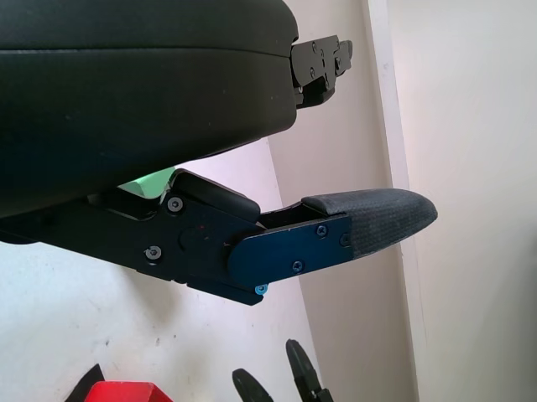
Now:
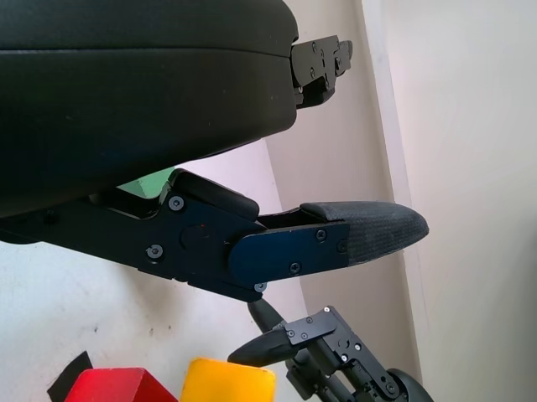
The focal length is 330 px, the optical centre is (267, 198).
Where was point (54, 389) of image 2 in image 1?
[70, 400]
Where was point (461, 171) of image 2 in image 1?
[462, 180]
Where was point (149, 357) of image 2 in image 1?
[156, 365]
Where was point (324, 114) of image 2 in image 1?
[328, 121]
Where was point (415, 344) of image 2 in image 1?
[411, 347]
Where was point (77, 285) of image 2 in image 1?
[90, 302]
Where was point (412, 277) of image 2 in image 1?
[410, 283]
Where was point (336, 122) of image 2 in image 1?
[340, 129]
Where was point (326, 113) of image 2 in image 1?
[330, 120]
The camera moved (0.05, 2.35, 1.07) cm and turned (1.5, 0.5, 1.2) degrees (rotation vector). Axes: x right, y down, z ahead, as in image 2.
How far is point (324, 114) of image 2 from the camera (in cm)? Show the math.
Match in image 1: (328, 121)
Lens distortion: small
Corrected for the turn = (328, 121) rotated by (-1.5, -0.5, -1.2) degrees = (323, 129)
Shift in y = 129 − 114 = 15 px
Pixels from centre = 129 − 198 = -69 px
Depth = (focal length × move down − pixels from centre × move ahead) ÷ shift = (330 × 2.35 − (-69) × 1.07) ÷ 15 = (775.5 − (-73.83)) ÷ 15 = 849.33 ÷ 15 = 56.6 cm
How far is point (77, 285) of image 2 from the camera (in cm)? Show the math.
Match in image 1: (90, 302)
Lens distortion: small
Corrected for the turn = (90, 302) rotated by (-1.5, -0.5, -1.2) degrees = (87, 316)
Shift in y = 316 − 285 = 31 px
Pixels from centre = 316 − 198 = 118 px
Depth = (focal length × move down − pixels from centre × move ahead) ÷ shift = (330 × 2.35 − 118 × 1.07) ÷ 31 = (775.5 − 126.26) ÷ 31 = 649.24 ÷ 31 = 20.9 cm
